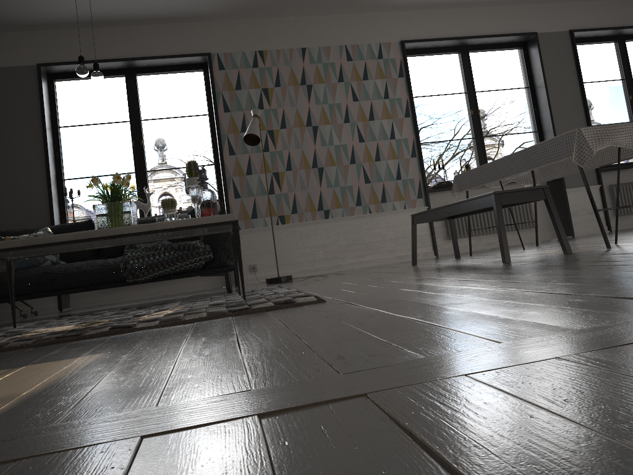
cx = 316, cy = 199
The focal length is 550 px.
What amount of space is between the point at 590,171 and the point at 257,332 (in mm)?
6356

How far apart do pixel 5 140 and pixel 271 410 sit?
233 inches

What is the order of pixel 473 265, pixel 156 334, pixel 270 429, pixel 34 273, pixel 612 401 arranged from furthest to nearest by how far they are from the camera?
pixel 34 273 > pixel 473 265 > pixel 156 334 > pixel 270 429 > pixel 612 401

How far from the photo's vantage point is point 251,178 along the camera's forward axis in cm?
610

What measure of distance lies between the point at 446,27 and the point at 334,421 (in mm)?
6709

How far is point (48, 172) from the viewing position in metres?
5.70

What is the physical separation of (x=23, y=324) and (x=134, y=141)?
9.48 feet

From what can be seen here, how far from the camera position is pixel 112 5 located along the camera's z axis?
558cm

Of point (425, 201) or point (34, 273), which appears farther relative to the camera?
point (425, 201)

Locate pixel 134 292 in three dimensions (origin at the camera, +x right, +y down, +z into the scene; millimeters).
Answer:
(-1995, 1016, 5994)

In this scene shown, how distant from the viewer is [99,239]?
2.93m

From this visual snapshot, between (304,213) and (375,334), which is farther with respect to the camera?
(304,213)

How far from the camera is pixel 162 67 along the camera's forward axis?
6.28 meters

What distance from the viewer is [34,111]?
19.0 feet

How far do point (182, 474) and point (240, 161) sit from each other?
5611 millimetres

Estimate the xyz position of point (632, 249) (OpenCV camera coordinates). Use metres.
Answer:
(1.79, 0.28, 3.10)

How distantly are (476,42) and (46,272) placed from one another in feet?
18.2

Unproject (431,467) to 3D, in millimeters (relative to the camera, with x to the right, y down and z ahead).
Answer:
(110, 256, 524)

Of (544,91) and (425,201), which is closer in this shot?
(425,201)

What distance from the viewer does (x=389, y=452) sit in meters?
0.58

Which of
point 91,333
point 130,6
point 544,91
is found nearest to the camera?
point 91,333

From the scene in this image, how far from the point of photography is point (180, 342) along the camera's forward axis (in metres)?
1.70

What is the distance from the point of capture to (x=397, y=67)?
658 cm
